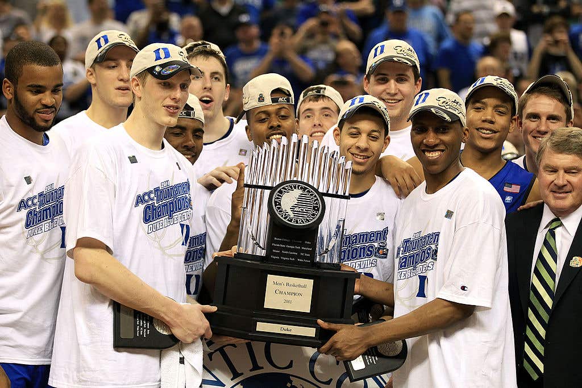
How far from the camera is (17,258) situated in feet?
14.1

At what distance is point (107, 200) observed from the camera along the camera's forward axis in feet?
12.8

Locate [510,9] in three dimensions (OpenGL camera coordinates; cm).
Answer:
(334, 281, -1196)

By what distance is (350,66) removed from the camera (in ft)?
33.3

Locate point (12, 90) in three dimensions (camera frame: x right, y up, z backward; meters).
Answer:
(-1.56, 0.58, -4.41)

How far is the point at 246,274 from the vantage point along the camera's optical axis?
12.9 feet

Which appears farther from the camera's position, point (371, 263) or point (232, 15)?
point (232, 15)

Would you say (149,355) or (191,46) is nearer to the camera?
(149,355)

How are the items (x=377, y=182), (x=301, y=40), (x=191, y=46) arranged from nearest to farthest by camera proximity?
(x=377, y=182), (x=191, y=46), (x=301, y=40)

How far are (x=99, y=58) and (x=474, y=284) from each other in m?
2.87

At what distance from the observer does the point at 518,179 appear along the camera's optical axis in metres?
4.79

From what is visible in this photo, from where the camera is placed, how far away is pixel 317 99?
589 cm

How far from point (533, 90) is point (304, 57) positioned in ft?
19.4

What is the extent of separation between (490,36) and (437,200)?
7969 mm

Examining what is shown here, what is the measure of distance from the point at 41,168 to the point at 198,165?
1.49 metres

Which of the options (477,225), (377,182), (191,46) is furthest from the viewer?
(191,46)

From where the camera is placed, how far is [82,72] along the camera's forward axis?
9.81m

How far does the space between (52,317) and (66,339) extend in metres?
0.44

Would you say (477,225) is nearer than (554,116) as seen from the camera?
Yes

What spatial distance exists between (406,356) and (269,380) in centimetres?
96

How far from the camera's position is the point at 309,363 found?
15.5 ft

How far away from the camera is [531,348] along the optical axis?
4.23 m

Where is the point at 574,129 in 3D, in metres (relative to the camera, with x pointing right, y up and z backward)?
(1.58, 0.36, -4.39)
